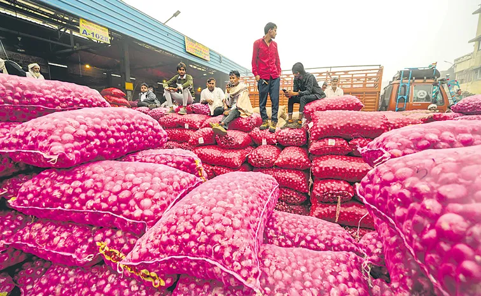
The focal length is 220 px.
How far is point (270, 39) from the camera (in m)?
3.41
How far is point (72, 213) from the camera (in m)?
1.29
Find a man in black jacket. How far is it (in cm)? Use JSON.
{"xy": [301, 93], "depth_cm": 330.3}
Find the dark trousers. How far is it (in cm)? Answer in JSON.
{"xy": [273, 96], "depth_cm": 359.1}
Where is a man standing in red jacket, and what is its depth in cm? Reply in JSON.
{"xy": [267, 74], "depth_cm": 352.7}
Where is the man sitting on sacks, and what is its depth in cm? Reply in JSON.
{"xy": [234, 104], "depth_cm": 379.6}
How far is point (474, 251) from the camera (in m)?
0.86
